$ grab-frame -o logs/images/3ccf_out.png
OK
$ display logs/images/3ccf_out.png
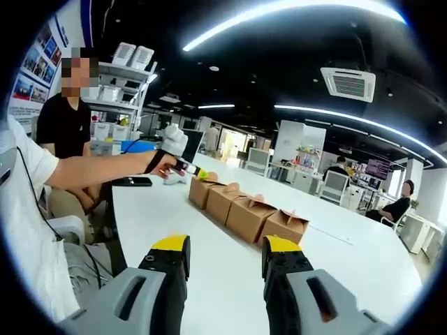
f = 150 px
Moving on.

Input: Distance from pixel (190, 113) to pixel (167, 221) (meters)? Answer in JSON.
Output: {"value_m": 5.58}
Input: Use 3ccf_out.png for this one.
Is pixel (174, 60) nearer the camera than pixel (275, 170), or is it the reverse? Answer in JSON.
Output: {"value": "pixel (174, 60)"}
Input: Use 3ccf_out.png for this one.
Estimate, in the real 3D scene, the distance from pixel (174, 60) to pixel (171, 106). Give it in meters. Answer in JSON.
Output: {"value_m": 2.65}
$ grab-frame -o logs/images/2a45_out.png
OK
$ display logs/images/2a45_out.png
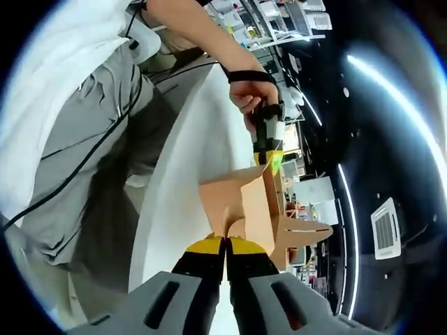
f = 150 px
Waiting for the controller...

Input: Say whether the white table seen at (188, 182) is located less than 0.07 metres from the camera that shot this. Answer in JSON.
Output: {"value": false}
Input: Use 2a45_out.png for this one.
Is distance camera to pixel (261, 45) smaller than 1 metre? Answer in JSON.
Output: {"value": false}
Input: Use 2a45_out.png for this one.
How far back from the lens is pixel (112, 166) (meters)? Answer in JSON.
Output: {"value_m": 0.20}
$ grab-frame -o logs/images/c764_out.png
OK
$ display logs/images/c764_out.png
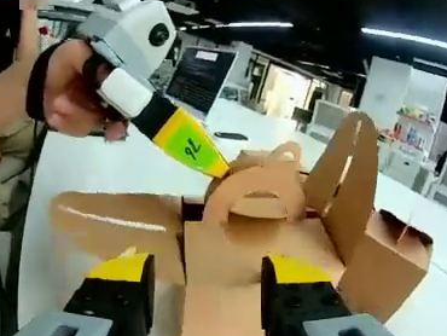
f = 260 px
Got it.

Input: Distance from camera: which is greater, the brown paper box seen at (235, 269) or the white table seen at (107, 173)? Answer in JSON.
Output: {"value": "white table"}
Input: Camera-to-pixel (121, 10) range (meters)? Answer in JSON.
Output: {"value_m": 0.18}
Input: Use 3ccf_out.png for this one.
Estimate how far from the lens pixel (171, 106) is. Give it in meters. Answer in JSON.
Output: {"value_m": 5.16}
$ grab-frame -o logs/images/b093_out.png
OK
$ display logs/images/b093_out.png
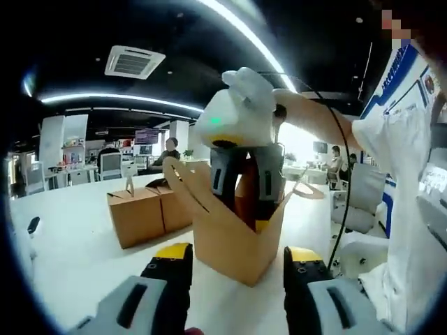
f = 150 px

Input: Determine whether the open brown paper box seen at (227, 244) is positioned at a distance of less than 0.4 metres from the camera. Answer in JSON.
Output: {"value": true}
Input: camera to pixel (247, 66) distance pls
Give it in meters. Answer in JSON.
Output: {"value_m": 2.27}
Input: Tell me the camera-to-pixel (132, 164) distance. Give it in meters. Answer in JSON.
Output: {"value_m": 2.56}
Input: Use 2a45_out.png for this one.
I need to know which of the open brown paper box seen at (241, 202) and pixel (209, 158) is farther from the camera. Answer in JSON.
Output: {"value": "pixel (209, 158)"}
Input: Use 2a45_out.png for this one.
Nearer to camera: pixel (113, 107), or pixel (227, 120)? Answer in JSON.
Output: {"value": "pixel (113, 107)"}
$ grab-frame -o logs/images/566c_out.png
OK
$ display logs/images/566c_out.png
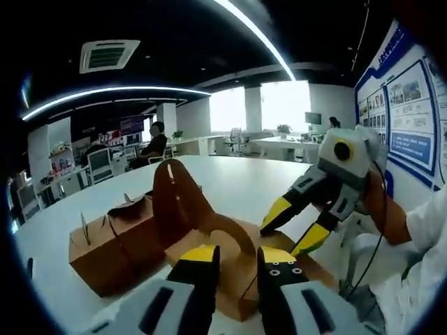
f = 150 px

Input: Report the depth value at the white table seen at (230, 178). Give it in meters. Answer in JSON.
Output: {"value_m": 0.60}
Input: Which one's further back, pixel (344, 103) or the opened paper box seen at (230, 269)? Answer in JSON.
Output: {"value": "pixel (344, 103)"}
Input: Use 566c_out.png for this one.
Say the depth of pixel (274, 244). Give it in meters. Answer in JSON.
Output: {"value_m": 0.14}
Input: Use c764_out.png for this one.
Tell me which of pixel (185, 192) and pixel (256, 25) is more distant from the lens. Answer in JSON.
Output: {"value": "pixel (256, 25)"}
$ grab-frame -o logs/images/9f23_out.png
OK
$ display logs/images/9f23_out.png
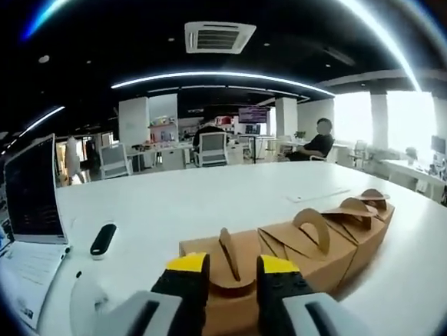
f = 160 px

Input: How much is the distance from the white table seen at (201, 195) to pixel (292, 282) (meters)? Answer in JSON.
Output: {"value_m": 0.49}
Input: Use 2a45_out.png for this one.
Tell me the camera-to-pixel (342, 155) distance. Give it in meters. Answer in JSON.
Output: {"value_m": 3.26}
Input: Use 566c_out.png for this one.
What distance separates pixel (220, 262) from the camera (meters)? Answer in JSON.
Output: {"value_m": 0.12}
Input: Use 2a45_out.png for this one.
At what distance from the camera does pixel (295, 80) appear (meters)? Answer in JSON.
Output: {"value_m": 4.47}
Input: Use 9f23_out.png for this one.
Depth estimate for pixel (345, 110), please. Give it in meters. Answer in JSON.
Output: {"value_m": 3.80}
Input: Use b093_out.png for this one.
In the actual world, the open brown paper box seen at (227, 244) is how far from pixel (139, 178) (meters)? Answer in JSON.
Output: {"value_m": 0.95}
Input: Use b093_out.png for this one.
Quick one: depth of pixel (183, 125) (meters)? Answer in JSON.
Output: {"value_m": 5.61}
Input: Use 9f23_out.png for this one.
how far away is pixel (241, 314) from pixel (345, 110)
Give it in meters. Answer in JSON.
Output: {"value_m": 5.68}
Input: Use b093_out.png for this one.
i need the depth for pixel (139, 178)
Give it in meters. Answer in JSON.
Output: {"value_m": 0.86}
